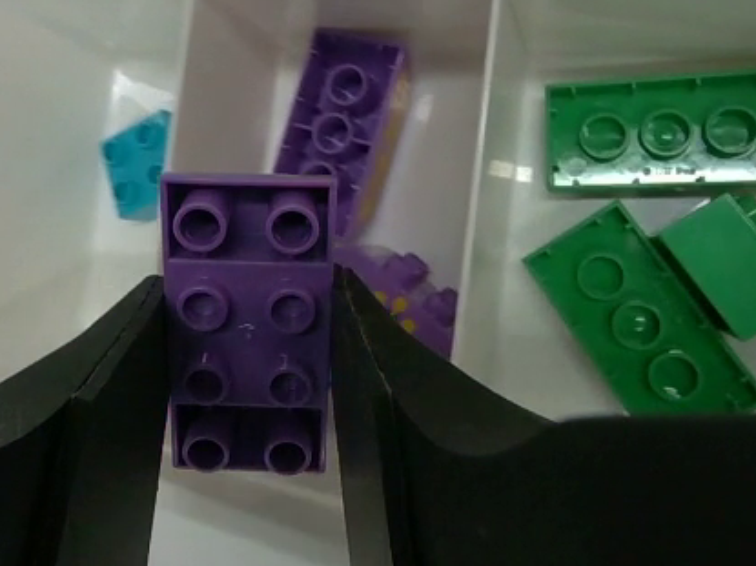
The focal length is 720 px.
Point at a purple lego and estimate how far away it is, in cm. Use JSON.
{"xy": [343, 126], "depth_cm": 21.9}
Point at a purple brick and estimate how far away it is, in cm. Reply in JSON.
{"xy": [396, 279], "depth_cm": 21.2}
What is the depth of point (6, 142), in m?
0.254
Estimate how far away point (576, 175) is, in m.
0.208
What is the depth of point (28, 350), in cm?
26.9
